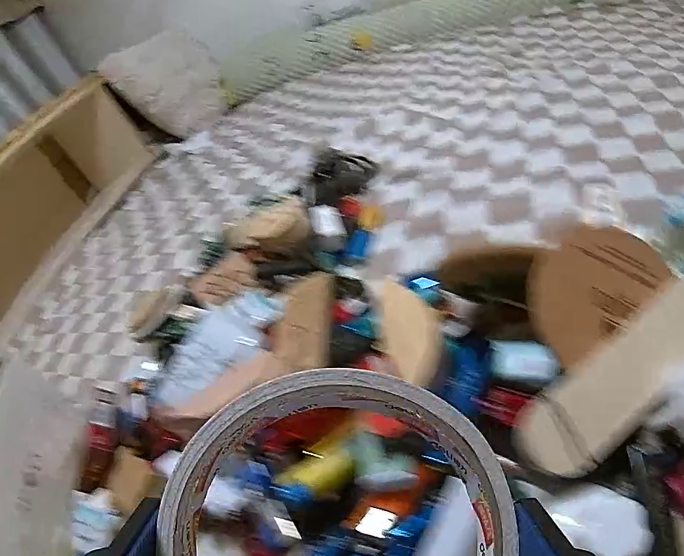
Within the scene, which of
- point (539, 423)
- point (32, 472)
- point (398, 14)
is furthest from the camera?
point (398, 14)

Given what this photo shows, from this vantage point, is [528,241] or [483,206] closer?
[528,241]

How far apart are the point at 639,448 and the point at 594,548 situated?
0.066 metres

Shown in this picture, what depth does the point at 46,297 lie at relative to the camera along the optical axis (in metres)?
0.751

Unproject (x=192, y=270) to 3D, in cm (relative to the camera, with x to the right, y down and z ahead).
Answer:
(-19.5, -1.4, 57.8)

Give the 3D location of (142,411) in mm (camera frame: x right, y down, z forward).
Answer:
(-175, 110, 358)

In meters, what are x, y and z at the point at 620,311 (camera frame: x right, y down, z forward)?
(0.139, 0.010, 0.198)

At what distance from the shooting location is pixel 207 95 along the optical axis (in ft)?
3.512

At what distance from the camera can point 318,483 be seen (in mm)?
208

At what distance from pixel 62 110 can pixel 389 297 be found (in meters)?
0.960

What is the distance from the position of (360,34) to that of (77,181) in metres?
0.848

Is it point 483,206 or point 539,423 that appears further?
point 483,206

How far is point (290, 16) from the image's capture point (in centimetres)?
110.8

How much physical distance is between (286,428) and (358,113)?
61.5cm

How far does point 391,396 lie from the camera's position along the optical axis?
0.108 m

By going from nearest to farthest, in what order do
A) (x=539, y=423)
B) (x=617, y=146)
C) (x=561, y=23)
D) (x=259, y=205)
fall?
1. (x=539, y=423)
2. (x=617, y=146)
3. (x=259, y=205)
4. (x=561, y=23)

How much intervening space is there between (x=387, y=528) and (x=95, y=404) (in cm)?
30.0

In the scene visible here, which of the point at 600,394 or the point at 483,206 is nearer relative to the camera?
the point at 600,394

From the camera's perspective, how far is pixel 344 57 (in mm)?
1026

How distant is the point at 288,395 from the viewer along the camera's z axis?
10.8 centimetres

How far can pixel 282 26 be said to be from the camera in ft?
3.713

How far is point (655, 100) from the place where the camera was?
16.67 inches

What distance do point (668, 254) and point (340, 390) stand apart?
0.215m
